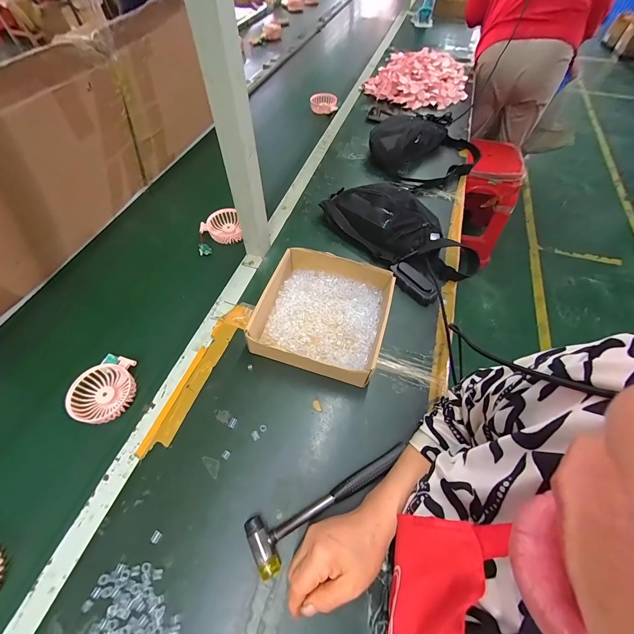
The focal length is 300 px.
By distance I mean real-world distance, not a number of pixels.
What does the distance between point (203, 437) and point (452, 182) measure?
822mm

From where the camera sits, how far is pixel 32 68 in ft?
1.412

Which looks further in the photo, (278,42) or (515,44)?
(278,42)

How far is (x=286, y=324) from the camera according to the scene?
527 mm

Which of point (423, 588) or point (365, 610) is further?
point (365, 610)

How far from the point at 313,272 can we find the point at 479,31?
1426mm

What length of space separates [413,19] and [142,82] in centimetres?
145.7

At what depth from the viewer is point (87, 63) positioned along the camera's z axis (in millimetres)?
484

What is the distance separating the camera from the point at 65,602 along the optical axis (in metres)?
0.332

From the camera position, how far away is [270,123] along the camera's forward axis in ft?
4.918

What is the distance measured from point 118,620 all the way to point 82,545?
0.099m

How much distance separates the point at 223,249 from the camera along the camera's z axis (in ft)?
2.130

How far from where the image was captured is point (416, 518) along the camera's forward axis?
0.989ft

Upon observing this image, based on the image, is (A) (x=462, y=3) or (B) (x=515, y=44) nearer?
(B) (x=515, y=44)

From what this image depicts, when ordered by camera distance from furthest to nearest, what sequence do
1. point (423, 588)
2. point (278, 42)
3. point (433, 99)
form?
point (278, 42)
point (433, 99)
point (423, 588)

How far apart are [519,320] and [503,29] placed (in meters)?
1.104

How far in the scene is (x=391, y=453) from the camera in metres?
0.419

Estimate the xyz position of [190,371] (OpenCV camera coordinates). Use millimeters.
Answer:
(-208, 90, 492)

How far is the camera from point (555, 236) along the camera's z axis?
165.1 cm

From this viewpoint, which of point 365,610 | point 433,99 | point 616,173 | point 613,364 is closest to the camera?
point 613,364

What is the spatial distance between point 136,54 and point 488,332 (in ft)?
4.759

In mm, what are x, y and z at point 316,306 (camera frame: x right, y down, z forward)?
(-1, -19, 551)

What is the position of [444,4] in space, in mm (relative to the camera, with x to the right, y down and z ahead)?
(569, -1399, 1332)
